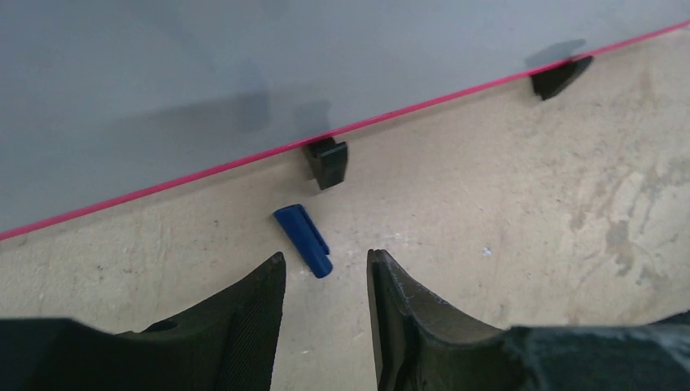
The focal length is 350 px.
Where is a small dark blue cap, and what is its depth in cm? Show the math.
Location: (293, 219)
Edges: (286, 207), (329, 272)
Span in pixels = √((329 − 286)² + (272 − 207)²) = 78 px
True span ≈ 4.1 cm
Distance from the camera = focal length × true span ÷ span in pixels = 350 × 4.1 ÷ 78 = 18.4 cm
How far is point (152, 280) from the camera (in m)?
0.16
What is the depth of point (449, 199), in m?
0.21
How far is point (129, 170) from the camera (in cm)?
15.2
